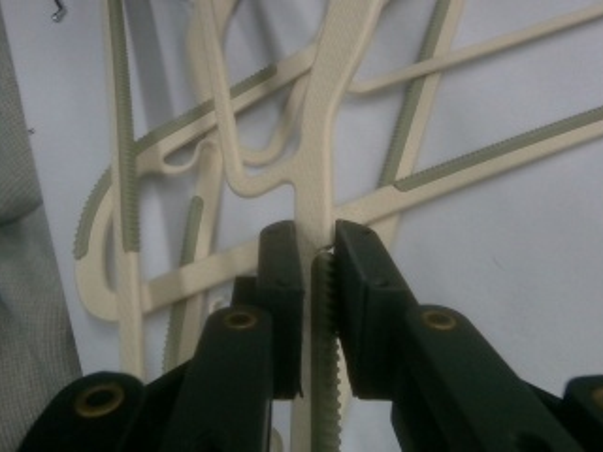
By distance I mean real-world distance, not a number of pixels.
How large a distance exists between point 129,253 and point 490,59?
0.19 meters

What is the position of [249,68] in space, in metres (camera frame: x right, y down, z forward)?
(-0.026, -0.078, 0.200)

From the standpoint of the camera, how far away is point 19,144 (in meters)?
0.23

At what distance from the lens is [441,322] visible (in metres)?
0.07

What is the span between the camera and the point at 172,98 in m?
0.20

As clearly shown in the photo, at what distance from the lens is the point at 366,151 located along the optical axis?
0.620 ft

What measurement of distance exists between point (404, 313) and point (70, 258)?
0.16 m

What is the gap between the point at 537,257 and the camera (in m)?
0.18

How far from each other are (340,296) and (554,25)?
8.11 inches

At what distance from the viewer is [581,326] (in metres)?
0.17

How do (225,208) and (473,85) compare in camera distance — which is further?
(473,85)

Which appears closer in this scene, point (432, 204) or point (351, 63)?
point (351, 63)

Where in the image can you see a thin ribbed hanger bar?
(321,283)

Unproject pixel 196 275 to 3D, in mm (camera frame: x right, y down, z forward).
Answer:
(-43, 20, 166)

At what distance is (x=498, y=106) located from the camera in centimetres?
19.7

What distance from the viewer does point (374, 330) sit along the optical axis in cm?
6.9

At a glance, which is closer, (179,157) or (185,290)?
(185,290)

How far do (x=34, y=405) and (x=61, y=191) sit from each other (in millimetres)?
127
